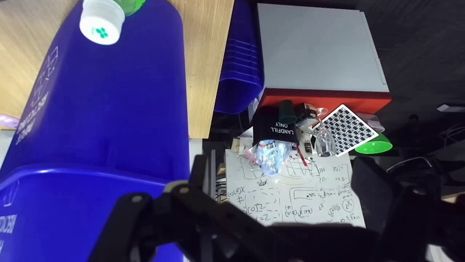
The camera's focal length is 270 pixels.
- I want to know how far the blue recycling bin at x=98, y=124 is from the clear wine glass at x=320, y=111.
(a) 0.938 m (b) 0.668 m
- a
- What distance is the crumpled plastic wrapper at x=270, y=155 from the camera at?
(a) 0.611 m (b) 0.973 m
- b
